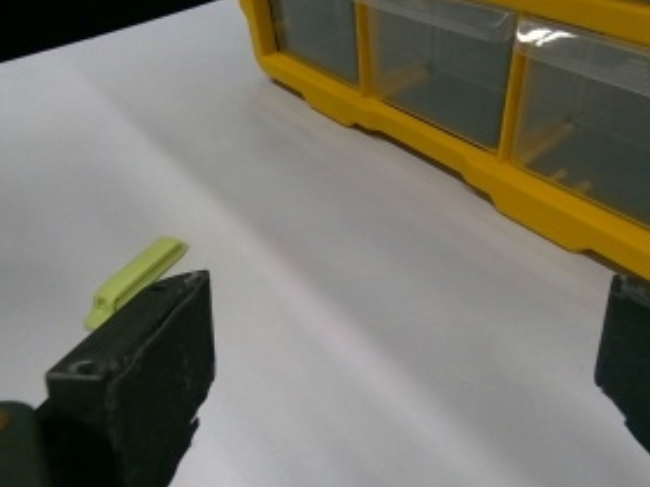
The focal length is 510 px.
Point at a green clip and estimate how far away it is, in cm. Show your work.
Position in the image: (154, 259)
Edges: (88, 314), (178, 241)
Size in pixels = √((178 - 88)² + (314 - 241)²) = 116 px
Actual size ≈ 5.9 cm
Depth = focal length · actual size / size in pixels = 510 · 5.9 / 116 = 25.9 cm
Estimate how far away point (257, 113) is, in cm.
40.7
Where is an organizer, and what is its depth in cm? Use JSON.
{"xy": [639, 117], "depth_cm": 21.8}
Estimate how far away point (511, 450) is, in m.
0.192
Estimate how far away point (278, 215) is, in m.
0.309
